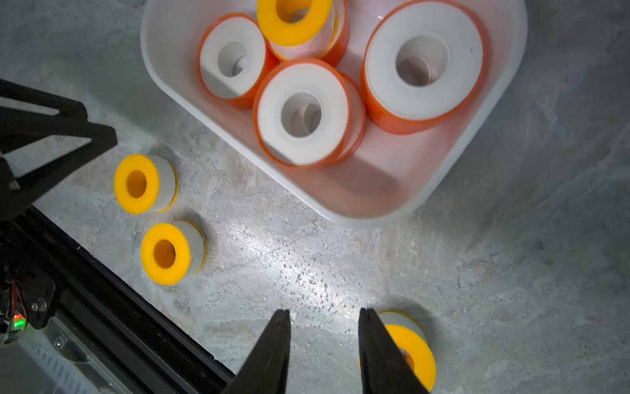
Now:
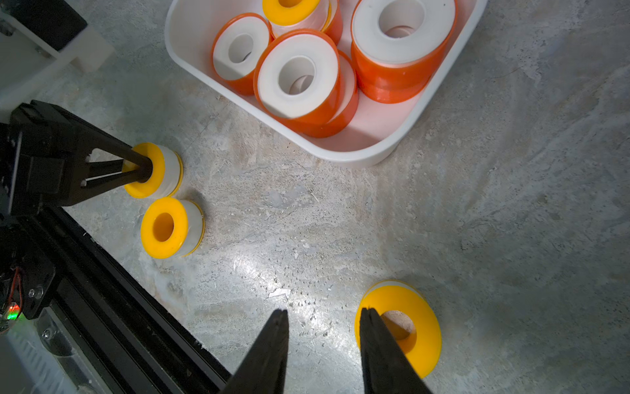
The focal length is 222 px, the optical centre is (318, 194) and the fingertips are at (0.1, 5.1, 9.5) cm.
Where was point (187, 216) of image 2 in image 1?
[188, 244]
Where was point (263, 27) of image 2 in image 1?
[257, 34]
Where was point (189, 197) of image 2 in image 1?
[187, 217]
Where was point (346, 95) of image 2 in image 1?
[354, 133]
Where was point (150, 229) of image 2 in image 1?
[150, 254]
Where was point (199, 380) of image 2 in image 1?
[213, 380]
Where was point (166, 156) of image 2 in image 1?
[160, 170]
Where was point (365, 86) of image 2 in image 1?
[374, 117]
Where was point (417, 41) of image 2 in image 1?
[436, 94]
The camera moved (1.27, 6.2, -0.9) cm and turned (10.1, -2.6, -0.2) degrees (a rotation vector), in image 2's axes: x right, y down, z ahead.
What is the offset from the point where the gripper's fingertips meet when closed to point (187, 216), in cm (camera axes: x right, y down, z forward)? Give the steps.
Same point in image 1: (188, 244)
Lens distortion: small
Without the rotation = (188, 244) rotated by (-10.1, 2.6, 0.2) degrees = (194, 285)
Parallax in y = 285 - 216 = 69 px
Pixels from centre = 285 - 194 = 91 px
Depth = (focal length × move down - pixels from centre × move ahead) / parallax = (222 × 6.2 - 91 × (-0.9)) / 69 = (1376.4 - (-81.9)) / 69 = 1458.3 / 69 = 21.1 cm
Right of the camera ≈ -12.5 cm
Down from the camera ≈ 1.9 cm
From the fingertips = (right, down, depth) - fingertips = (-12.5, 1.9, 21.1) - (0.1, 5.1, 9.5) = (-12.6, -3.2, 11.6) cm
If I closed now, would that point be between the fingertips? no
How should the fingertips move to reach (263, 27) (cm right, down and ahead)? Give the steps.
Same point in image 1: (257, 34)
Lens distortion: small
Without the rotation = (257, 34) rotated by (-10.1, 2.6, 0.2) degrees = (274, 88)
Parallax in y = 88 - 27 = 61 px
Pixels from centre = 88 - 194 = -106 px
Depth = (focal length × move down - pixels from centre × move ahead) / parallax = (222 × 6.2 - (-106) × (-0.9)) / 61 = (1376.4 - 95.4) / 61 = 1281 / 61 = 21.0 cm
Right of the camera ≈ -5.3 cm
Down from the camera ≈ -14.8 cm
From the fingertips = (right, down, depth) - fingertips = (-5.3, -14.8, 21.0) - (0.1, 5.1, 9.5) = (-5.4, -19.9, 11.5) cm
If I closed now, would that point be between the fingertips? no
